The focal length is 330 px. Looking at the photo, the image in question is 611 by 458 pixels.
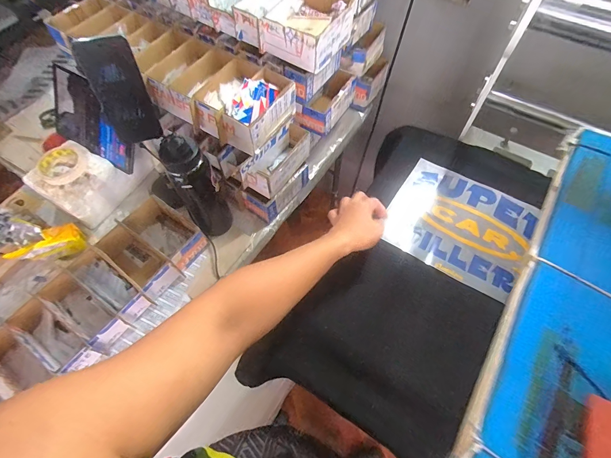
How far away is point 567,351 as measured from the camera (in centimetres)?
39.1

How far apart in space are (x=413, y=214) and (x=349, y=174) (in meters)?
0.572

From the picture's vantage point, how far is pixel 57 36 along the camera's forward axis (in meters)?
0.760

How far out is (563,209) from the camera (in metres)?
0.502

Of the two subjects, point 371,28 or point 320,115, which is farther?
point 371,28

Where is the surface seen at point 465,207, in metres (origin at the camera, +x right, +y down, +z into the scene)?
(0.313, -0.041, 0.638)

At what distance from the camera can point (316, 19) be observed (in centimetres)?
71.0

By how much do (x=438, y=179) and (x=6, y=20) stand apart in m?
1.629

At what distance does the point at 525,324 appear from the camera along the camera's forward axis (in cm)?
40.6

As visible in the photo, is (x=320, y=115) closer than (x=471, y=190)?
No

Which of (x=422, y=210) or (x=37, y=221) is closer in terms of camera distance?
(x=422, y=210)

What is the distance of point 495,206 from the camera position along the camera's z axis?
2.095 ft

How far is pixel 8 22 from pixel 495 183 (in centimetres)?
171.9

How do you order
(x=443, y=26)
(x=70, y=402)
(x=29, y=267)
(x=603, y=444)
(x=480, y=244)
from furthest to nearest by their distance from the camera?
1. (x=443, y=26)
2. (x=29, y=267)
3. (x=480, y=244)
4. (x=603, y=444)
5. (x=70, y=402)

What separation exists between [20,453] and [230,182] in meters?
0.599

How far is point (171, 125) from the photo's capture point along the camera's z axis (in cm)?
78.6

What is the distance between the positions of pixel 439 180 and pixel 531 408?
1.401 feet

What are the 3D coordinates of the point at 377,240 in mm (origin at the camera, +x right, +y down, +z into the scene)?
(115, 18, 523)

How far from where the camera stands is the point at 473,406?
0.386 meters

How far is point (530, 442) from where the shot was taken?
34.6 centimetres

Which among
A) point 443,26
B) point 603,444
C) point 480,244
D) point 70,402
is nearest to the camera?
point 70,402

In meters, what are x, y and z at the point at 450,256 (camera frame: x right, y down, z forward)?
(0.264, 0.050, 0.591)

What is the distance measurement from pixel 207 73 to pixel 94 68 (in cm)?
26.9
